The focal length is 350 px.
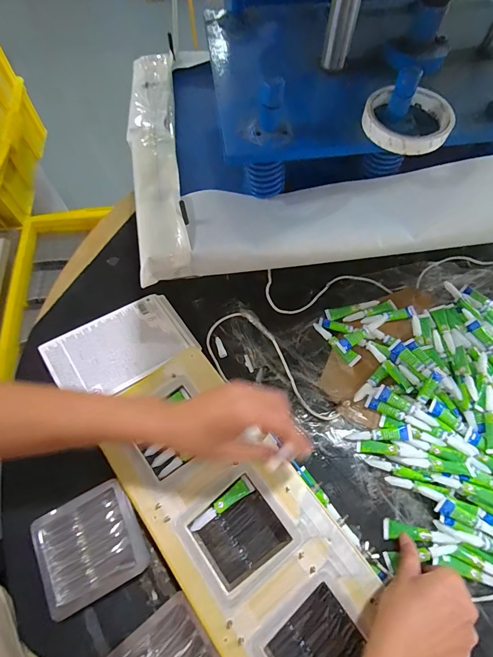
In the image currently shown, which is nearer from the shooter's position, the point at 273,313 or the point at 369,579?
the point at 369,579

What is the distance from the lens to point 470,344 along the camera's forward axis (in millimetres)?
492

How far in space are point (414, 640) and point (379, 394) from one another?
0.245 m

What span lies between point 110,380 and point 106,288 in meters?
0.160

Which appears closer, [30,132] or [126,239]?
[126,239]

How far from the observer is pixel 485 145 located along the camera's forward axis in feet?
1.300

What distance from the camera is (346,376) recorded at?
1.617 ft

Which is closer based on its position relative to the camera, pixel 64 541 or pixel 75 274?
pixel 64 541

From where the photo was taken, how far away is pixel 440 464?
1.396 feet

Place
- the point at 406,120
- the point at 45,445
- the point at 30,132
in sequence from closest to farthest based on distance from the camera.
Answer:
the point at 45,445, the point at 406,120, the point at 30,132

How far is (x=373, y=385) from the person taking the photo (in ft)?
1.544

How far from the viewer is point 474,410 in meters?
0.448

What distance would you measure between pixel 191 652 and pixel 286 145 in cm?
54.0

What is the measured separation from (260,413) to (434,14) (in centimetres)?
46.3

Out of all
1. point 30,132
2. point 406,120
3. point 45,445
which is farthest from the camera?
point 30,132

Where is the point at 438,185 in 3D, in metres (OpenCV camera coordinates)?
(0.217, -0.161, 0.394)

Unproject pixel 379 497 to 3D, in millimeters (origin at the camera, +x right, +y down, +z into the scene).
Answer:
(166, 211, 435)

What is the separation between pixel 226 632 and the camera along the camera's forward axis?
351 millimetres

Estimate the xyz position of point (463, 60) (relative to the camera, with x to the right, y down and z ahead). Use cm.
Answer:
(27.2, -33.6, 43.7)

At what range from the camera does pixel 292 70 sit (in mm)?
401

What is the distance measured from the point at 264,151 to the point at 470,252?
42.1 cm

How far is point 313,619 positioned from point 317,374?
0.904 feet

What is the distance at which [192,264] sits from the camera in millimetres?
410
